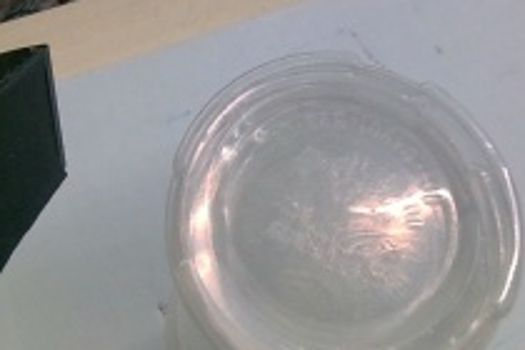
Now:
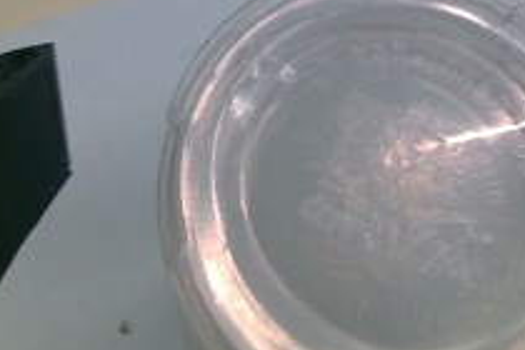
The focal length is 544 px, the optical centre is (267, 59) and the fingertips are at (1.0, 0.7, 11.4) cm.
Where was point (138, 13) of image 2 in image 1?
[128, 82]
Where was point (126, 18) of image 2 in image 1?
[116, 87]
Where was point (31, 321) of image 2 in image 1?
out of view
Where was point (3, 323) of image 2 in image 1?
out of view
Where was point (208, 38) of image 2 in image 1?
[199, 108]
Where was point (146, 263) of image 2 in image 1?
[134, 317]
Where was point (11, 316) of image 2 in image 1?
out of view
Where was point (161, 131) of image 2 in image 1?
[166, 177]
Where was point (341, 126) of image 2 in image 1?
[299, 173]
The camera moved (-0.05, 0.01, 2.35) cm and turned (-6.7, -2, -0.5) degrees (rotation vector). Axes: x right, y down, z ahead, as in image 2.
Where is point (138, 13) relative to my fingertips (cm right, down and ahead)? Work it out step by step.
Match in image 1: (128, 82)
Lens distortion: small, but the shift is too small to rely on once the turn is undone
Estimated depth ≈ 28.1 cm
Right of the camera = (x - centre x) · depth / focal length = (138 - 267) · 28.1 / 544 = -6.7 cm
Down from the camera = (y - centre y) · depth / focal length = (13 - 59) · 28.1 / 544 = -2.4 cm
Offset = (right, down, depth) - fingertips = (-6.7, -2.4, 28.1) - (1.0, 0.7, 11.4) = (-7.7, -3.1, 16.7) cm
Would the fingertips close on that exact spot? no
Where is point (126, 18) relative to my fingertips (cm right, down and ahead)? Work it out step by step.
Match in image 1: (116, 87)
Lens distortion: small
Without the rotation = (116, 87) rotated by (6.7, 2, 0.5) degrees = (136, 22)
Parallax in x = 136 - 126 = 10 px
Pixels from centre = 136 - 267 = -131 px
Depth = (focal length · move right - pixels from centre · move ahead) / parallax = (544 · (-0.05) - (-131) · 2.35) / 10 = (-27.2 - (-307.85)) / 10 = 280.65 / 10 = 28.1 cm
Right of the camera = (x - centre x) · depth / focal length = (126 - 267) · 28.1 / 544 = -7.3 cm
Down from the camera = (y - centre y) · depth / focal length = (18 - 59) · 28.1 / 544 = -2.1 cm
Offset = (right, down, depth) - fingertips = (-7.3, -2.1, 28.1) - (1.0, 0.7, 11.4) = (-8.3, -2.8, 16.7) cm
Would the fingertips close on that exact spot? no
